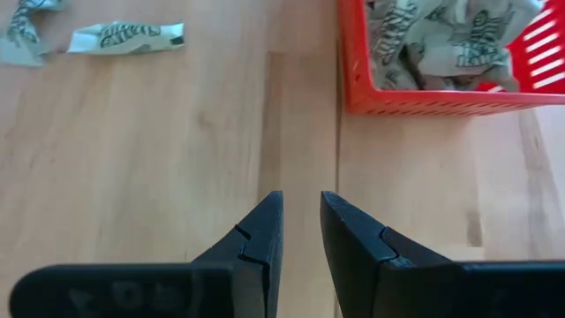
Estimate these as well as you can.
width (the stray packet at (118, 38)) ... 17mm.
the stray packet at (118, 38) end-to-end length ... 57mm.
